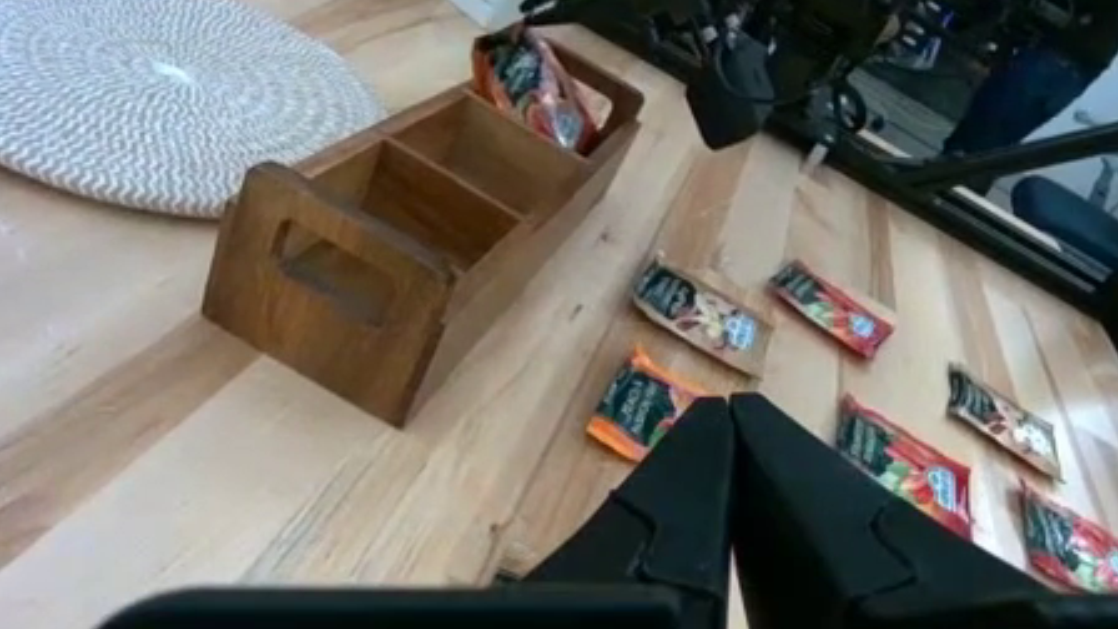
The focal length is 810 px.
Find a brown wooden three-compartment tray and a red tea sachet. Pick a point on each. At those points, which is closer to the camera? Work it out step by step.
Brown wooden three-compartment tray: pixel (385, 240), depth: about 24.2 cm
Red tea sachet: pixel (912, 470), depth: about 39.4 cm
Compare the depths: 24.2 < 39.4
Answer: brown wooden three-compartment tray
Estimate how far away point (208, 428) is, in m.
0.240
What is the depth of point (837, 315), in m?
0.492
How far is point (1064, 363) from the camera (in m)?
0.631
